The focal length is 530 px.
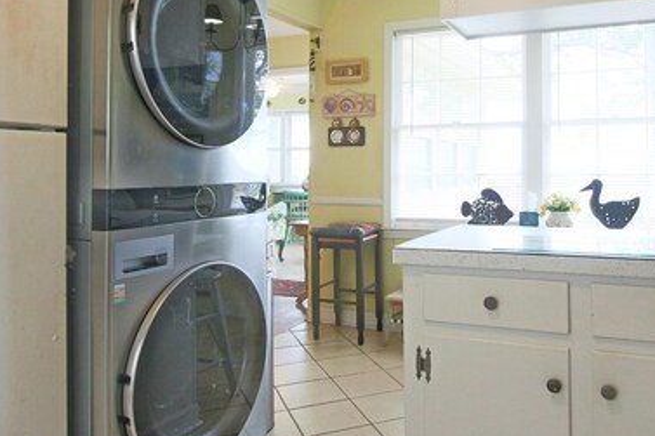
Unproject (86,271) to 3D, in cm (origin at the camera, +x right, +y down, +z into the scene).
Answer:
(-59, 12, 141)

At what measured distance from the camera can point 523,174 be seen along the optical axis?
369cm

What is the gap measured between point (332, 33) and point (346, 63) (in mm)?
288

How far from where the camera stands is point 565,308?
4.37ft

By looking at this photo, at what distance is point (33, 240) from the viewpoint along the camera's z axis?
4.38 ft

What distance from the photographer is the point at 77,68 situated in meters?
1.39

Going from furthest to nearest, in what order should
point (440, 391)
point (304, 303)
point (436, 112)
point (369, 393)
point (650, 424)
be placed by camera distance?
point (304, 303)
point (436, 112)
point (369, 393)
point (440, 391)
point (650, 424)

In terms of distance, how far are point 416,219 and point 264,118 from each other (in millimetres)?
2389

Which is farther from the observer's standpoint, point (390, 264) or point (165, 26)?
point (390, 264)

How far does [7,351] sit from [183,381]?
1.56 feet

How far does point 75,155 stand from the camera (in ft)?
4.64

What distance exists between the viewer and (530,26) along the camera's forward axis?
1.72 metres

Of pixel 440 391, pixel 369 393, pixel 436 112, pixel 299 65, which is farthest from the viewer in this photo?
pixel 299 65

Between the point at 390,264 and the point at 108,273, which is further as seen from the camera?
the point at 390,264

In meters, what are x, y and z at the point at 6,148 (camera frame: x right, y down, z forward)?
(-0.71, -0.16, 1.26)

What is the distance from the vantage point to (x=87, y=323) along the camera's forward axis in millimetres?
1420

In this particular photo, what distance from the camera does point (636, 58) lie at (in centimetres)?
325

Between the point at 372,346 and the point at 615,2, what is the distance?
2806 millimetres

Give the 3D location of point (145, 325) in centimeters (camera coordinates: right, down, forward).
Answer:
(-46, 27, 147)

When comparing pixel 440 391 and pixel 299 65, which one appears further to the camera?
pixel 299 65

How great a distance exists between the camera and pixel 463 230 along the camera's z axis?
189 centimetres

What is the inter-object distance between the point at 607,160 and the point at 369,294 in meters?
2.02

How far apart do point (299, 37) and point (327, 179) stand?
2.47 metres
